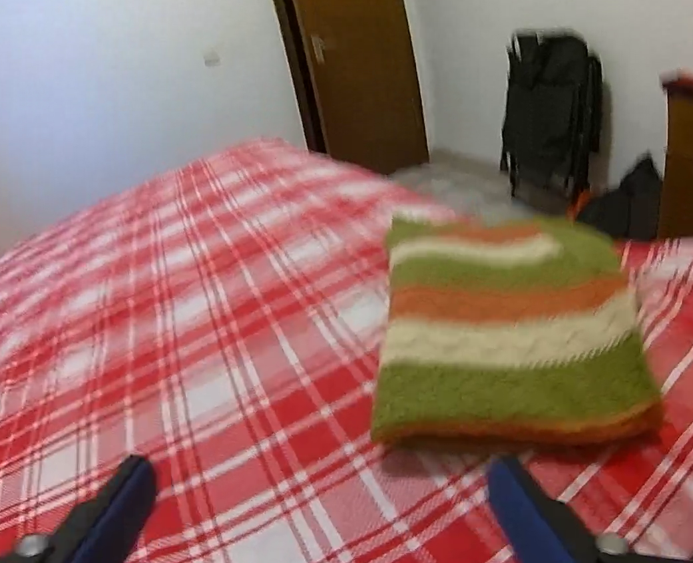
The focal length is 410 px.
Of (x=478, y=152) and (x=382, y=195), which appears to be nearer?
(x=382, y=195)

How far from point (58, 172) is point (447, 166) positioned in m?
2.43

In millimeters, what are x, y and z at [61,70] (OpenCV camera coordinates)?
(-1466, -1214, 1567)

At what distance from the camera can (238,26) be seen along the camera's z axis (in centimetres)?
197.1

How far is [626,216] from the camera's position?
4.048 feet

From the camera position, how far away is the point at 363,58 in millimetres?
2268

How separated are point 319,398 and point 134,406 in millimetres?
175

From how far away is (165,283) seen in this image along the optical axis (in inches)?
20.56

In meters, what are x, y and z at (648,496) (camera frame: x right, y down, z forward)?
(0.197, 0.125, 0.178)

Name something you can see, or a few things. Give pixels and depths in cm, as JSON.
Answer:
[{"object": "small knitted sweater", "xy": [511, 335], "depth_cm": 26.9}, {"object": "red plaid bedspread", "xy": [198, 395], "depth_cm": 32.2}]

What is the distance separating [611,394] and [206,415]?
302mm

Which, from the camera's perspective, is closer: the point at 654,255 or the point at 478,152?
the point at 654,255

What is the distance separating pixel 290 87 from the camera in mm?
2263

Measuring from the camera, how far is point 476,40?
200.7 cm

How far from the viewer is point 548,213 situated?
1.83 meters

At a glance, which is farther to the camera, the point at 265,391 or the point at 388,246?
the point at 388,246

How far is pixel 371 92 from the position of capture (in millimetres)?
2387

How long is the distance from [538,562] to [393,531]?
5.97 inches
